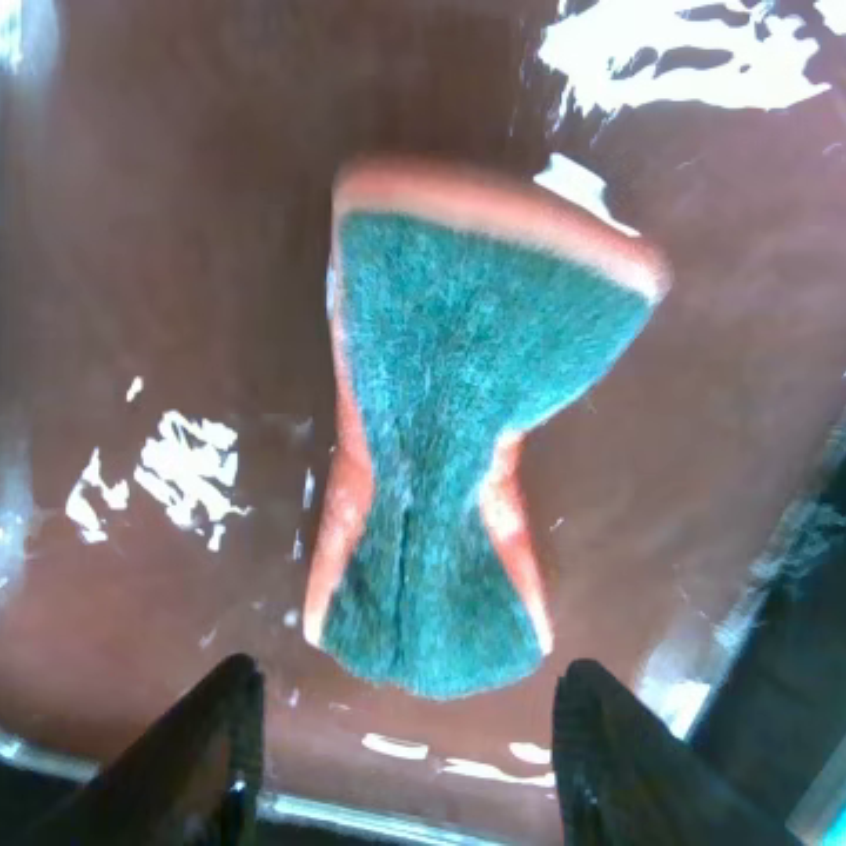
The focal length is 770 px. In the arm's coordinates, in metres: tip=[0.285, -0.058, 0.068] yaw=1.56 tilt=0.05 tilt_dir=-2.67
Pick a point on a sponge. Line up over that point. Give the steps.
Sponge: pixel (494, 292)
Spot straight below the gripper: (412, 523)
Gap right in the picture: about 0.012 m
Gap up in the picture: about 0.042 m
Picture right, in the arm's axes = (cos(yaw), sin(yaw)) = (cos(1.56), sin(1.56)) = (0.011, 1.000)
Picture up, in the arm's axes = (-sin(yaw), cos(yaw)) = (-1.000, 0.011)
Move = gap right * picture right + gap up * picture up = 0.012 * (0.011, 1.000) + 0.042 * (-1.000, 0.011) = (-0.042, 0.012) m
New position = tip + move = (0.285, -0.058) + (-0.042, 0.012) = (0.243, -0.046) m
Length of the move = sqrt((-0.042)^2 + 0.012^2) = 0.044 m
Lined up already (within 0.02 m)? 0.044 >= 0.02, so no
